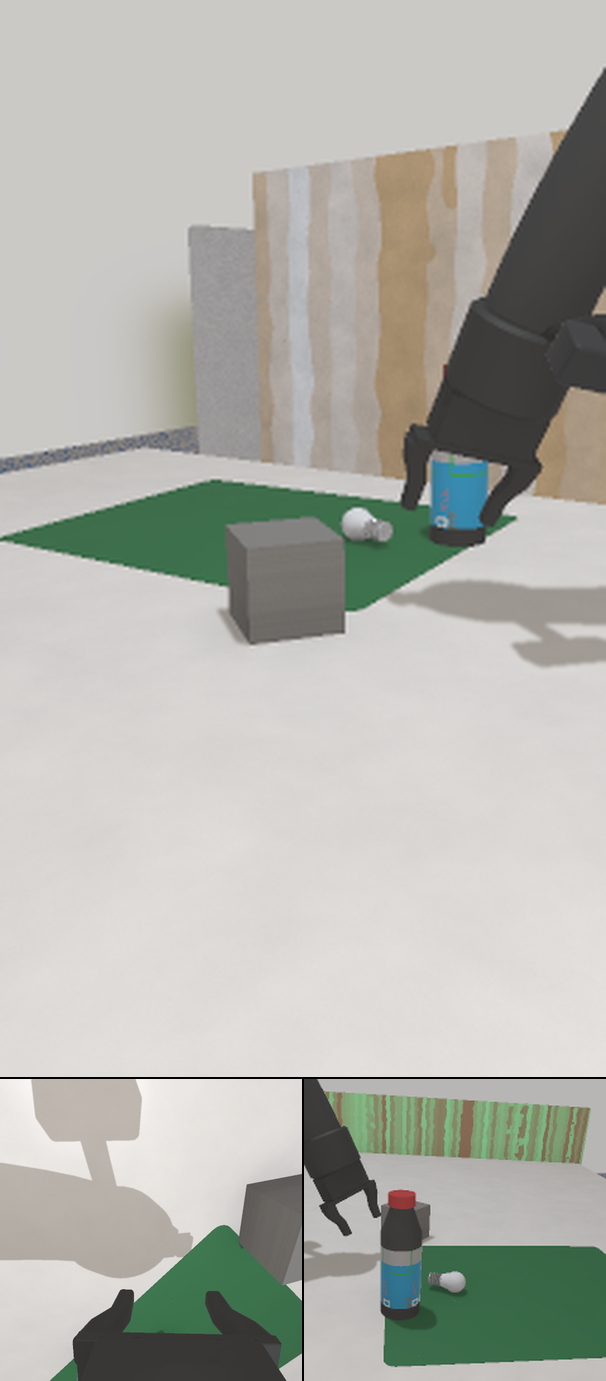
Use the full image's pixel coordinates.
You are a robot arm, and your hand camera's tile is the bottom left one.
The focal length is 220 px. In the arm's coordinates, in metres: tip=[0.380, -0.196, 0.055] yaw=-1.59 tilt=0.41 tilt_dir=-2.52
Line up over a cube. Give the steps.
Cube: at (299, 1226)
Spot straight below the gripper: (150, 1247)
Offset right in the image ≈ 0.083 m
Offset up in the image ≈ 0.045 m
Image right, in the arm's axes = (cos(yaw), sin(yaw)) = (cos(-1.59), sin(-1.59)) = (-0.019, -1.000)
Image up, in the arm's axes = (-sin(yaw), cos(yaw)) = (1.000, -0.019)
Move = offset right × image right + offset up × image up = 0.083 × (-0.019, -1.000) + 0.045 × (1.000, -0.019) = (0.043, -0.084) m
Goal = tip + move = (0.380, -0.196) + (0.043, -0.084) = (0.423, -0.280) m
Length of the move = √(0.043² + (-0.084)²) = 0.094 m
Lined up before the move (within 0.02 m)? 0.094 ≥ 0.02, so no
